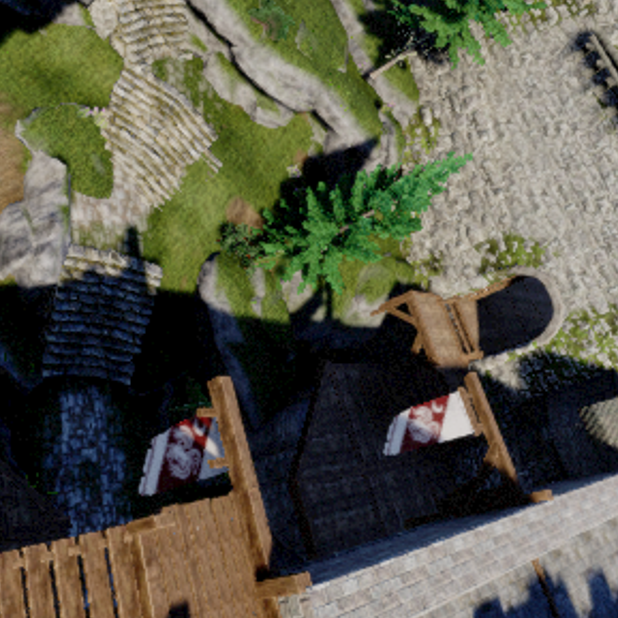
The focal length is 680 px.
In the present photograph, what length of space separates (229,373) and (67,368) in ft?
19.8

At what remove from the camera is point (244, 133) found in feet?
87.0

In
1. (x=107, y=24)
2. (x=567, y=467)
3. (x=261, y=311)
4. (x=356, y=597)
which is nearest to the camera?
(x=356, y=597)

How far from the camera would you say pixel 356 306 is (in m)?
29.9

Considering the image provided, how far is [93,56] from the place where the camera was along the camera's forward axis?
2251 cm

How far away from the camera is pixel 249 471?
1162 centimetres

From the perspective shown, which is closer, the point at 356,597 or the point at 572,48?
the point at 356,597

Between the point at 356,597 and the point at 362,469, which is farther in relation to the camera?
the point at 362,469

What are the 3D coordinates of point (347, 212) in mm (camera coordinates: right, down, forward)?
(1234, -3572, 25207)

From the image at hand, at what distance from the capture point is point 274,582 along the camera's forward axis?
35.9 ft

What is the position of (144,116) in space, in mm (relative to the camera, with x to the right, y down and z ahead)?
(-5897, -6929, 23318)

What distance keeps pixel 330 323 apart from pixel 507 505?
11.7 meters

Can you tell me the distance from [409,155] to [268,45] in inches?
363

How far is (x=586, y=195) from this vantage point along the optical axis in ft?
94.3

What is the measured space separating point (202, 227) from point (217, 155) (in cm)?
290

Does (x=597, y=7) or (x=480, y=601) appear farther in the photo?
(x=597, y=7)

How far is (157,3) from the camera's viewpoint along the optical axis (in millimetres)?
23751

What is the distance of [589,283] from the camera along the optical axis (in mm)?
28641

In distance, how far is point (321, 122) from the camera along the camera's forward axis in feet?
93.4

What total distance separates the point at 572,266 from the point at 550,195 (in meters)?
2.94

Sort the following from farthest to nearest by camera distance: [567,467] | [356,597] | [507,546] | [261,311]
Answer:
1. [567,467]
2. [261,311]
3. [507,546]
4. [356,597]

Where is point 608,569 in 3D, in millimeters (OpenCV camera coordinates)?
(8179, 7240, 22599)

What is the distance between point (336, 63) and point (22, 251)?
1543cm
